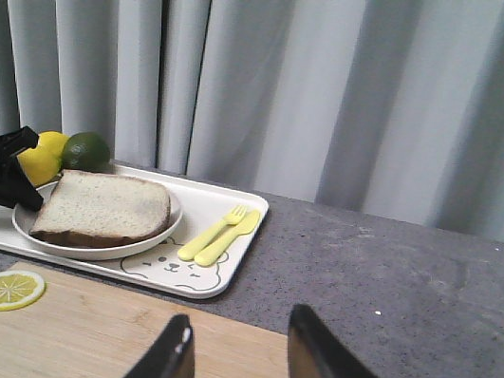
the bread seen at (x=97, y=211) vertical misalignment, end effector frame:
down by 10.9 centimetres
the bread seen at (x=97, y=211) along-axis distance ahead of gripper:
40.1 centimetres
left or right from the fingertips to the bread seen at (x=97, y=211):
left
